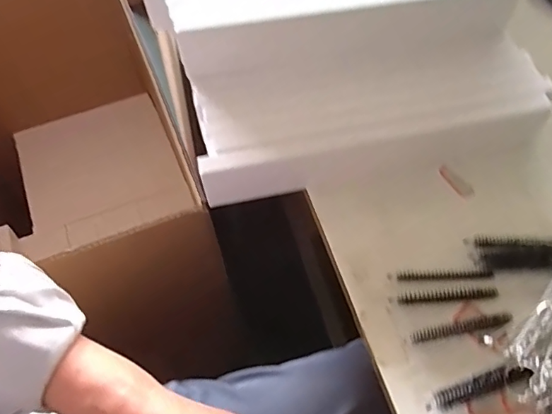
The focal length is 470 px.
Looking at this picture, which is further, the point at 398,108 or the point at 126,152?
the point at 126,152

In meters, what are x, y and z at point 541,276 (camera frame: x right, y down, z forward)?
(0.212, 0.056, 0.376)

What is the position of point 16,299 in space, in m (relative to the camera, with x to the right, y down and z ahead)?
(-0.155, 0.055, 0.285)

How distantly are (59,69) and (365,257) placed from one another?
34.05 inches

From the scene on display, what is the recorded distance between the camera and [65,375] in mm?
271

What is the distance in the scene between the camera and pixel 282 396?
39.0 cm

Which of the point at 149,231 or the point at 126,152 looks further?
the point at 126,152

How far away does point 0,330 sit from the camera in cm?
27.6

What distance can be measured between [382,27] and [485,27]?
0.304 feet

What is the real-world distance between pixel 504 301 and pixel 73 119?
990 mm

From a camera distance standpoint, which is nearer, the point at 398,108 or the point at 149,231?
the point at 398,108

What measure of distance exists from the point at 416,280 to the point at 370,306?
44mm

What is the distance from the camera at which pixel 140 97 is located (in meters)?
1.097

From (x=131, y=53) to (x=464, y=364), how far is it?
928 millimetres

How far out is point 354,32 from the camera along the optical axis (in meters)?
0.418

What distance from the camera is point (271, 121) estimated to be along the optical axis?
0.414m

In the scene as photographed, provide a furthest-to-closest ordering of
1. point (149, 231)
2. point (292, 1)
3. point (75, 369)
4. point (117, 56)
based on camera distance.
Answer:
1. point (117, 56)
2. point (149, 231)
3. point (292, 1)
4. point (75, 369)

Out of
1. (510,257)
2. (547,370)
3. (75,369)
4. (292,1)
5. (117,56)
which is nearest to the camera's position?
(75,369)

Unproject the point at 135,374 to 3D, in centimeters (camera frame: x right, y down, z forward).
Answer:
(-8.6, 10.2, 29.0)

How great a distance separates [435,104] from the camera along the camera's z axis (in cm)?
41.5

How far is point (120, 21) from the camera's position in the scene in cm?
96.2

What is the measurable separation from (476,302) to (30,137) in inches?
39.56

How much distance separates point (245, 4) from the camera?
42.5 cm
